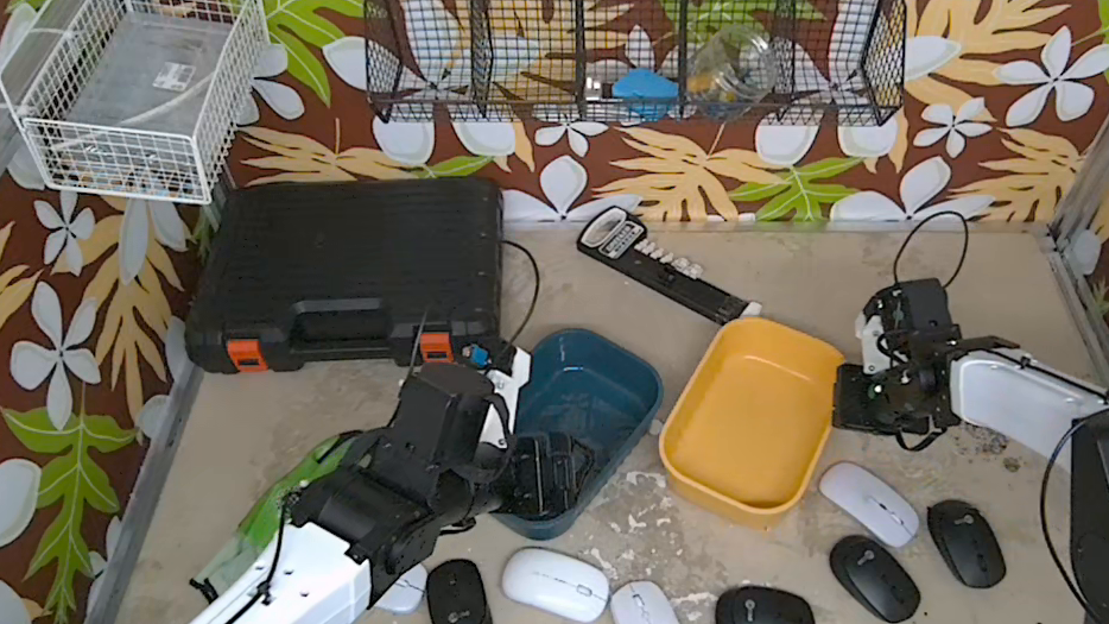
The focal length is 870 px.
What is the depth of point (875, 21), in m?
0.975
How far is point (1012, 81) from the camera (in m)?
1.083
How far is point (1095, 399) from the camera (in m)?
0.597
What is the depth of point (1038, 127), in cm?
114.2
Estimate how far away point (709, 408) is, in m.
1.042
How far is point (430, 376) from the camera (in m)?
0.631
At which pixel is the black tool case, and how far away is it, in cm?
(311, 269), 108.9 cm
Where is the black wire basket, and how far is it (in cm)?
(546, 25), 98.8 cm
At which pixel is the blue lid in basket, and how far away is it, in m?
(650, 95), 0.954 m
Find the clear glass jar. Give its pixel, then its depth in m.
(732, 77), 0.891 m
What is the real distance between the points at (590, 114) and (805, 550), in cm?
52.3
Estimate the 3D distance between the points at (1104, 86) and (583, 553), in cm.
85.9
